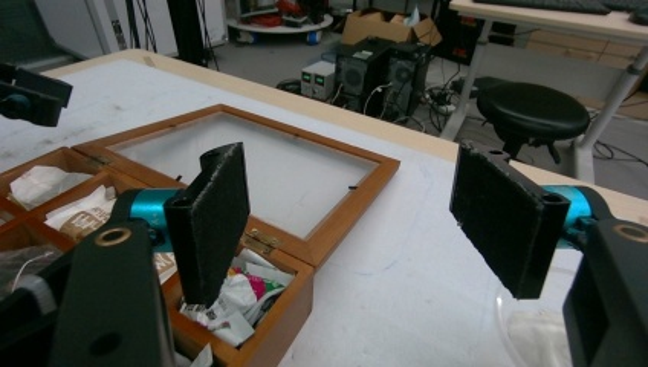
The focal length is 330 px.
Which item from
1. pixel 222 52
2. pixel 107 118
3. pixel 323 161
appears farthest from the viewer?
pixel 222 52

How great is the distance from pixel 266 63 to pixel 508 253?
2469mm

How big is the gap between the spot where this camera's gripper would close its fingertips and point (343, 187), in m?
0.24

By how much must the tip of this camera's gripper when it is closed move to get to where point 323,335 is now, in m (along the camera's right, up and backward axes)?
(-0.009, -0.097, -0.113)

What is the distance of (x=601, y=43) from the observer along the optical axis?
1.79 meters

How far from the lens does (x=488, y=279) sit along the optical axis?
0.27 metres

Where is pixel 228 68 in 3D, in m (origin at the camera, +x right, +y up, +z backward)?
(-0.651, 0.786, -2.267)

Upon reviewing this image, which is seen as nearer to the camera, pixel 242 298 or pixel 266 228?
pixel 242 298

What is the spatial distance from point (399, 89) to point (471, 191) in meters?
1.70

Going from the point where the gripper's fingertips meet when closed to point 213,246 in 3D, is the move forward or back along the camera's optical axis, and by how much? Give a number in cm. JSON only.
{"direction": "back", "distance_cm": 3.0}

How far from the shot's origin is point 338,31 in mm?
3014

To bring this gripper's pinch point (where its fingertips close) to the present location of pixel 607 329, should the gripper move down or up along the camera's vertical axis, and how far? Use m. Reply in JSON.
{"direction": "down", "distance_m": 0.019}

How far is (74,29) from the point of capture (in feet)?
5.99

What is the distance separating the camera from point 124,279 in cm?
5.7

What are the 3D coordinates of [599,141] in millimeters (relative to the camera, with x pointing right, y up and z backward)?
(1447, 217, -1727)

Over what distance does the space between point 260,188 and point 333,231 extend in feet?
0.41

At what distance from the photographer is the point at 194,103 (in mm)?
480

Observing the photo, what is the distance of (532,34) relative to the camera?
80.10 inches

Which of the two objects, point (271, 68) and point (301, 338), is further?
point (271, 68)

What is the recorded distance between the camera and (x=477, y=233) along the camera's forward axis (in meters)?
0.10

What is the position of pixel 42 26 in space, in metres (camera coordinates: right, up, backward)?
(-1.710, 0.948, -2.005)

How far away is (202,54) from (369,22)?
4.636 feet

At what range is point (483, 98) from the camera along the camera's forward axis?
1043mm

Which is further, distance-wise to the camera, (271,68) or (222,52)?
(222,52)

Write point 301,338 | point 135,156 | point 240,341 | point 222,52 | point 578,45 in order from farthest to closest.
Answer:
point 222,52 > point 578,45 > point 135,156 > point 301,338 > point 240,341

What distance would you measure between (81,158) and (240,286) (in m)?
0.20

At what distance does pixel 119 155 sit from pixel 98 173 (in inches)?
1.18
